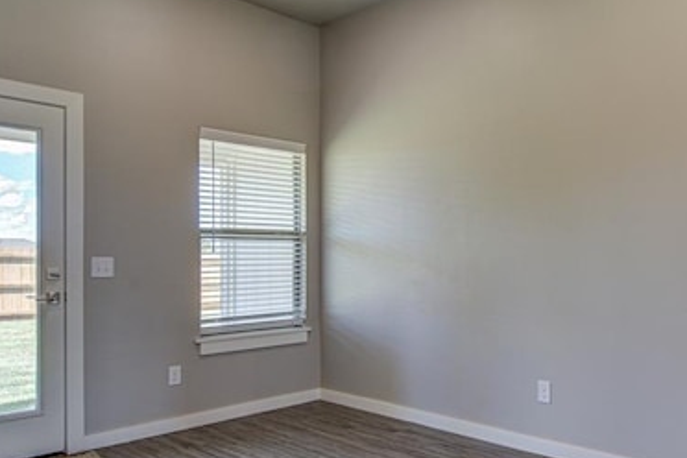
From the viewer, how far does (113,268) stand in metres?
4.13

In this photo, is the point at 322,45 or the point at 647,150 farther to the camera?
the point at 322,45

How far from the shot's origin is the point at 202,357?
4499mm

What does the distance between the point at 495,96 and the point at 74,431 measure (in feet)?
10.8

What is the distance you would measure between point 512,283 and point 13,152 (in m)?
2.99

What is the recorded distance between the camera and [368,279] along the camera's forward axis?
15.6 ft

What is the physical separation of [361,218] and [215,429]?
1855mm

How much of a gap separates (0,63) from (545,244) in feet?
10.7

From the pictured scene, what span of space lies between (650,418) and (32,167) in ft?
12.3

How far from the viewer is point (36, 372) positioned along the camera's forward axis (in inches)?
149

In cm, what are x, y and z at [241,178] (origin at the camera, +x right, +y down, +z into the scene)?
(-74, -37, 477)

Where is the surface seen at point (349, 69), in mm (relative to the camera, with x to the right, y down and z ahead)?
(72, -1257, 4994)

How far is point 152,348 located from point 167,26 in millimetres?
2164

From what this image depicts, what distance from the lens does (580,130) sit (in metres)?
3.42

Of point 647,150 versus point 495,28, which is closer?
point 647,150

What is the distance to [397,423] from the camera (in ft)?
14.2

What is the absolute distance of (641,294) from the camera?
3.09 metres

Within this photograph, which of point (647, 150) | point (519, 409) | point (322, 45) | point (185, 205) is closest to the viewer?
point (647, 150)

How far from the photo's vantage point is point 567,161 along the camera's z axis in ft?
11.4

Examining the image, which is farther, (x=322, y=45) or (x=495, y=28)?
(x=322, y=45)

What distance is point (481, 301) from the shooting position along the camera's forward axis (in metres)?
3.93

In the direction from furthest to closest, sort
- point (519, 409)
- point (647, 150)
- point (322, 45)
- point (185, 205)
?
1. point (322, 45)
2. point (185, 205)
3. point (519, 409)
4. point (647, 150)

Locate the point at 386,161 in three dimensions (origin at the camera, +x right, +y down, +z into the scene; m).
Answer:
(0.34, -0.50, 4.64)
